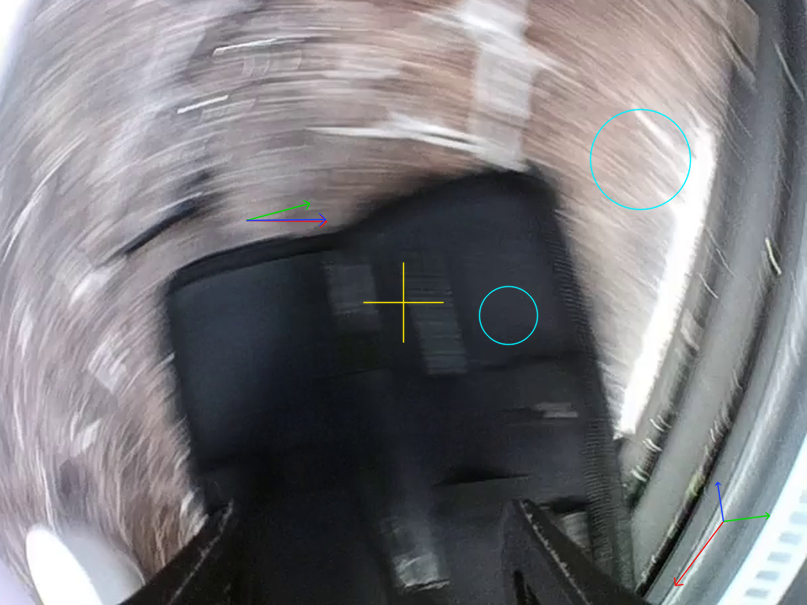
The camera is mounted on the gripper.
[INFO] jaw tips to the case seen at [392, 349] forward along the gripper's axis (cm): 11
